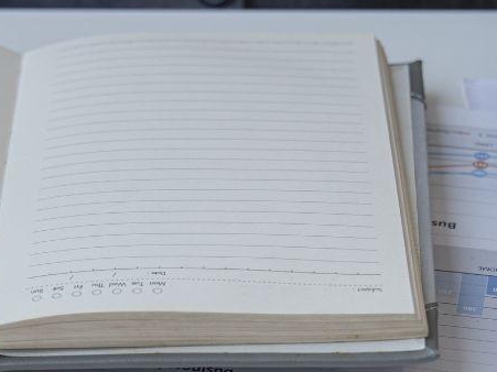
[request] How far into the scene is the lined notebook page at (201, 179), counting from the camera? Give it in cm. A rough figure will do.
[reply] 60 cm.
